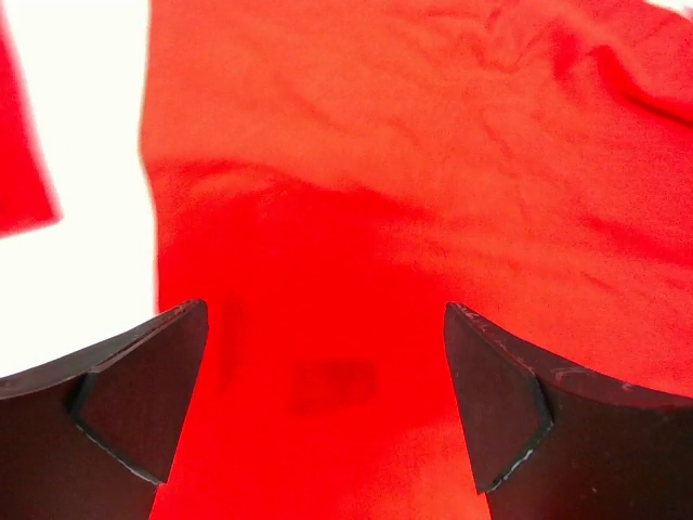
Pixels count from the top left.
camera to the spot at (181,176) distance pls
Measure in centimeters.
20

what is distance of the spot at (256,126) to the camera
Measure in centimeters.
20

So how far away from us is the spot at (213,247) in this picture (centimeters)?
21

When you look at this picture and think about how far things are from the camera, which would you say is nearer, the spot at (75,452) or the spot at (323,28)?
spot at (75,452)

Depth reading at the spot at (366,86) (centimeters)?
20

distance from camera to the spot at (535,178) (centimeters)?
21

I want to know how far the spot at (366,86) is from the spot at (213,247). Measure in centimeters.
11

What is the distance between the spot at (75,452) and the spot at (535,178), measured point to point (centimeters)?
21

